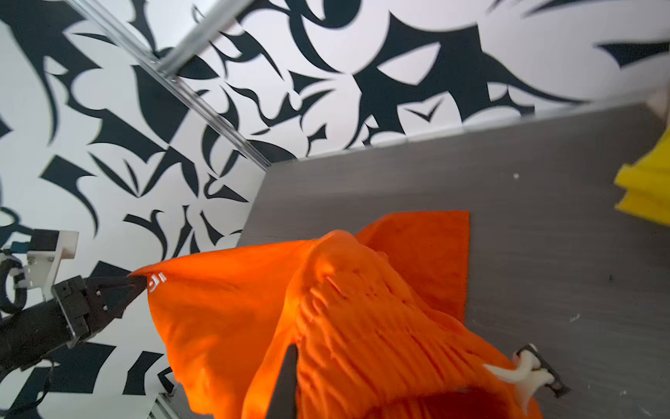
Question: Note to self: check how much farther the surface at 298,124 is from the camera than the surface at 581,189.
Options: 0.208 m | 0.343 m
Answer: 0.343 m

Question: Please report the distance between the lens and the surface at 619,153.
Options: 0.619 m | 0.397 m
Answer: 0.397 m

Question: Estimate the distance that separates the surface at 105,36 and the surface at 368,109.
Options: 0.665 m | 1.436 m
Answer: 0.665 m

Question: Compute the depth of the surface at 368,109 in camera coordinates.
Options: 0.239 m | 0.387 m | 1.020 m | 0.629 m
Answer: 0.629 m

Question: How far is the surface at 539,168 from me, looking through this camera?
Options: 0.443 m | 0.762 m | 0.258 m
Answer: 0.443 m

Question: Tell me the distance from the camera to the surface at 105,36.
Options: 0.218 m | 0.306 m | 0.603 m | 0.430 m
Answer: 0.603 m

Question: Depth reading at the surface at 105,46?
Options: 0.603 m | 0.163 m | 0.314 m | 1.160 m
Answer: 0.603 m

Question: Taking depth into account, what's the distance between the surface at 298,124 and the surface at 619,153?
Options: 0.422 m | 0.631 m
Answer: 0.631 m

